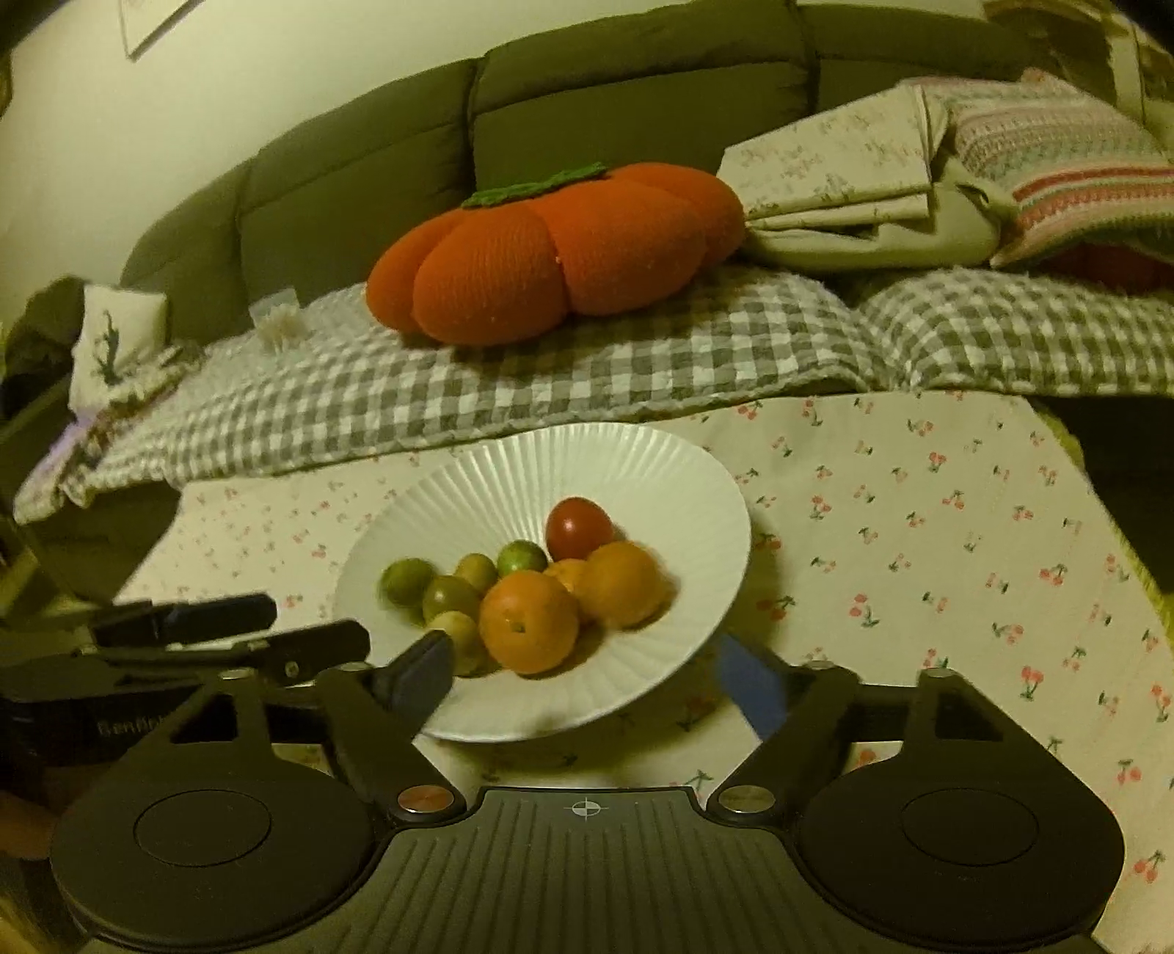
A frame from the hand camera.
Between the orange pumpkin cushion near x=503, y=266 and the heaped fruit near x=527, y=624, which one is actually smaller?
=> the heaped fruit
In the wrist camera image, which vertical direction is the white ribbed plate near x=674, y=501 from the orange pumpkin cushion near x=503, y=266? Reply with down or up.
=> down
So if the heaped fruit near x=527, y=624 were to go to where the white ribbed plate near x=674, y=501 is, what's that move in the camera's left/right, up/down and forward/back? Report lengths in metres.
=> right: 0.068 m; up: 0.049 m; forward: 0.070 m
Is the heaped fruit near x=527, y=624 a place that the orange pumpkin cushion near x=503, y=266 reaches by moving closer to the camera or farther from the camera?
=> closer
